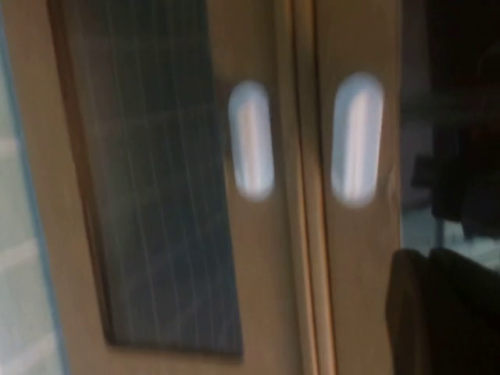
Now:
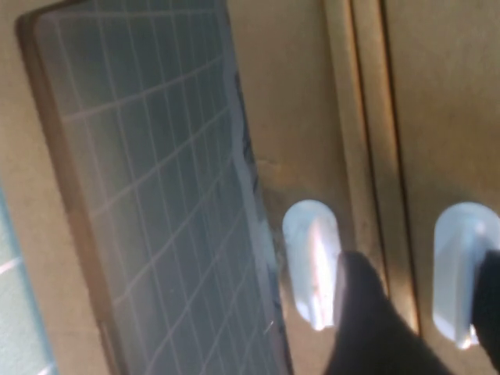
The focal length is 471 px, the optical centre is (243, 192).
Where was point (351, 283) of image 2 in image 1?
on the gripper
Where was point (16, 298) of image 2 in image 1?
[18, 192]
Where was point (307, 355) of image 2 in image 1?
[242, 232]
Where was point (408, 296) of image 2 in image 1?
[315, 181]
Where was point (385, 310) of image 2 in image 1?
on the gripper
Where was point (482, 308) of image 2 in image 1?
on the gripper
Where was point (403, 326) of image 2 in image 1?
on the gripper
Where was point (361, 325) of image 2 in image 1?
on the gripper
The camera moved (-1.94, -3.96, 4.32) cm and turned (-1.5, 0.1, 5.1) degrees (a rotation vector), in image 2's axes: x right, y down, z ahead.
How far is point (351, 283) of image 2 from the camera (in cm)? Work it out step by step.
Same point in image 1: it moves with the camera, so can't triangulate
Depth by eye ≈ 9.0 cm
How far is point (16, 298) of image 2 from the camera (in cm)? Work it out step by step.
Same point in image 1: (18, 192)
Lens distortion: small
Corrected for the turn = (18, 192) rotated by (1.5, -0.1, -5.1) degrees = (17, 200)
Shift in y = 200 − 298 = -98 px
Pixels from centre = 200 − 192 = 8 px
Depth = (focal length × move down − pixels from centre × move ahead) ÷ shift = (471 × (-3.96) − 8 × 4.32) ÷ (-98) = (-1865.16 − 34.56) ÷ (-98) = -1899.72 ÷ (-98) = 19.4 cm
